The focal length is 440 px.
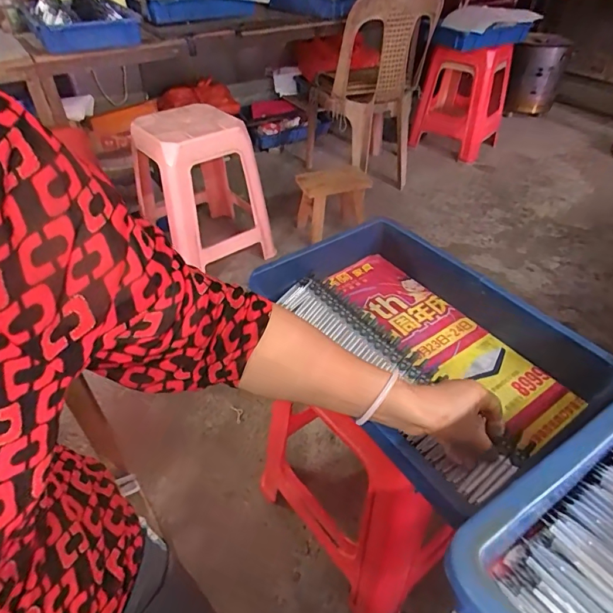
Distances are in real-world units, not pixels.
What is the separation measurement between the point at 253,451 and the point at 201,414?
164mm

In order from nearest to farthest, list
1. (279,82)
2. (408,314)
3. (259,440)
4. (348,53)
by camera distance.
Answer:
1. (408,314)
2. (259,440)
3. (348,53)
4. (279,82)

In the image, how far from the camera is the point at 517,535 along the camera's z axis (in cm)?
27.2

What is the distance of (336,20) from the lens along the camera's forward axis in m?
1.469

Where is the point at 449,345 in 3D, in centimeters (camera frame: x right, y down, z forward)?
(20.6, 5.6, 63.7)

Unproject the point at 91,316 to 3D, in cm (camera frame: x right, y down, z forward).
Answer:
(-12.1, 0.6, 24.9)

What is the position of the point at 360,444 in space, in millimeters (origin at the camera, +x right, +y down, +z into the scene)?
(71, 182, 583)

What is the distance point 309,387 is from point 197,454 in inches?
28.39

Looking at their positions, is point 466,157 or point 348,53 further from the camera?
point 466,157

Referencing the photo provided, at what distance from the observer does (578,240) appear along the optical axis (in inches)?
60.60

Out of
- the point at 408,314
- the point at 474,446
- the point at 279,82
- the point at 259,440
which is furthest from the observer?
the point at 279,82

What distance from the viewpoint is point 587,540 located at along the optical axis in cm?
25.6

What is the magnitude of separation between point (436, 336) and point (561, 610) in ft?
1.399

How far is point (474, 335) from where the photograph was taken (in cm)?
65.1

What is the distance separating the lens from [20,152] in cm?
20.4

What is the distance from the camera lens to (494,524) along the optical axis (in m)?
0.225

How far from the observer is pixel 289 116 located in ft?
6.520

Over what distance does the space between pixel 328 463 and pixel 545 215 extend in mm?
1324

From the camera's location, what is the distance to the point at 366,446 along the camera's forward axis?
1.881ft

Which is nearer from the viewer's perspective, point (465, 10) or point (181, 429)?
point (181, 429)

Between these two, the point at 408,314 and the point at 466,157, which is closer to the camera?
the point at 408,314

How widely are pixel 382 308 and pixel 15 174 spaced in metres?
0.555

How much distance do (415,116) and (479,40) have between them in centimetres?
35.6
